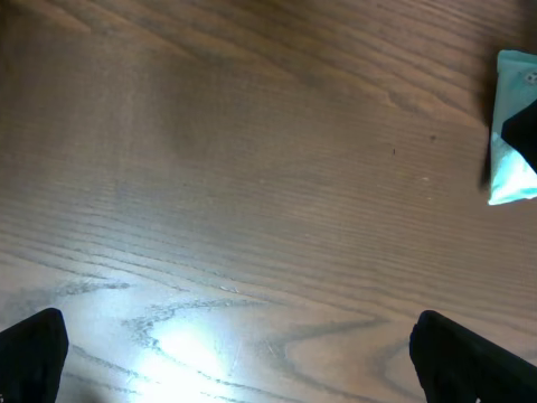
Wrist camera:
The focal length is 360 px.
the teal packet left or right of hand: Right
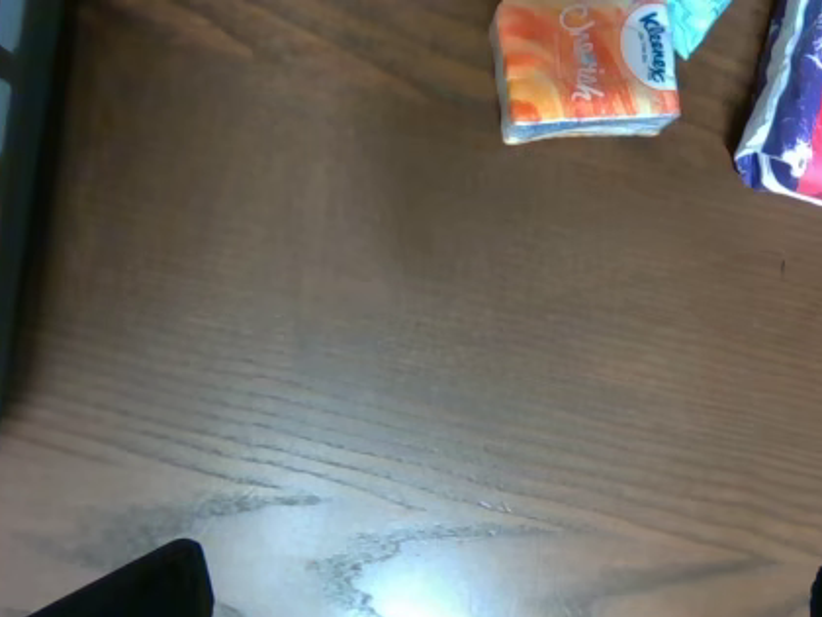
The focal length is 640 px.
the orange glossy snack packet left or right of hand: Right
